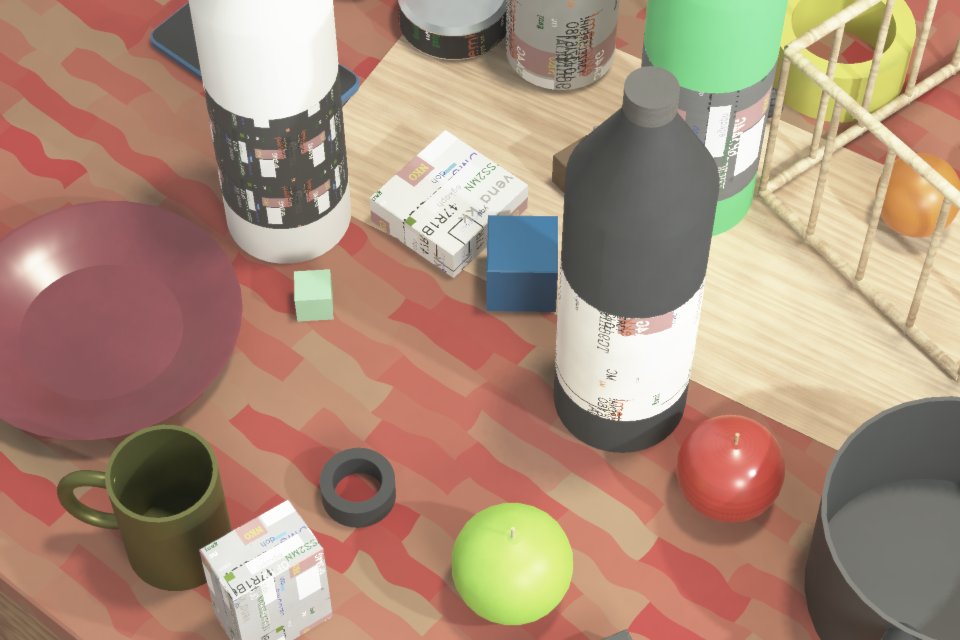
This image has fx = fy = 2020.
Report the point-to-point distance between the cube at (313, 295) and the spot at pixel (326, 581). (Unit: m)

0.23

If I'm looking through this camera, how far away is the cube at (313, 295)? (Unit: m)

1.36

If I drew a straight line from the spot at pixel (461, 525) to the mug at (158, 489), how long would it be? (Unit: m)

0.19

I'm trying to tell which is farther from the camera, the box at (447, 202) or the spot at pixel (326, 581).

box at (447, 202)

